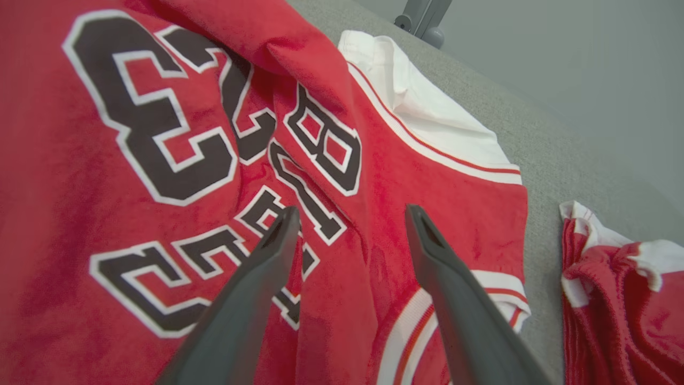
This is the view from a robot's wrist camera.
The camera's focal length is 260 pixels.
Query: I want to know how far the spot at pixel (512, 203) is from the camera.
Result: Approximately 0.171 m.
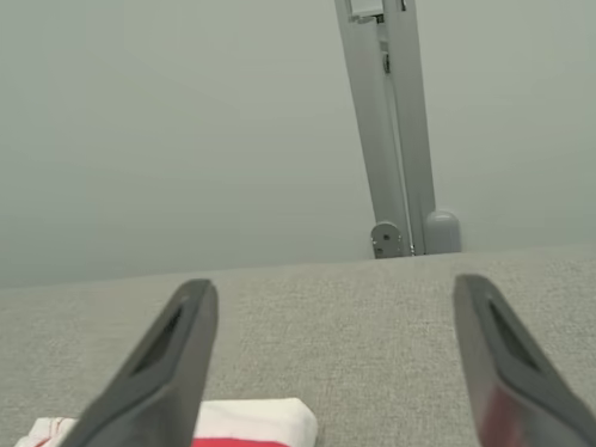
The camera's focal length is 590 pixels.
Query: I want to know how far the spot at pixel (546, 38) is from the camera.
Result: Approximately 0.565 m.
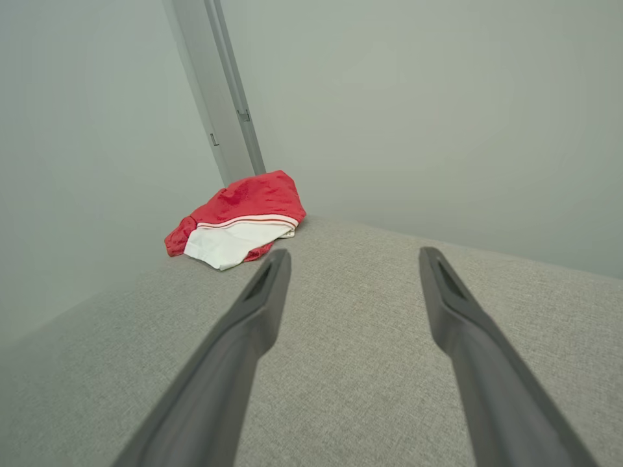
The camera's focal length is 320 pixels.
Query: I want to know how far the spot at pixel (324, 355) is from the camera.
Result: Approximately 0.256 m.
